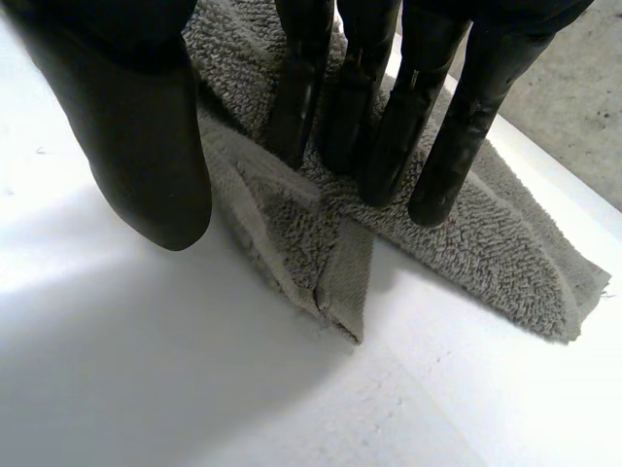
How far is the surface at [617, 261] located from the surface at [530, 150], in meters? 0.198 m
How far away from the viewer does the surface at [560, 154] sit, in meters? 0.537 m
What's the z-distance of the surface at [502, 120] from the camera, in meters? 0.562 m
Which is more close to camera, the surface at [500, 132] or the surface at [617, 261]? The surface at [617, 261]
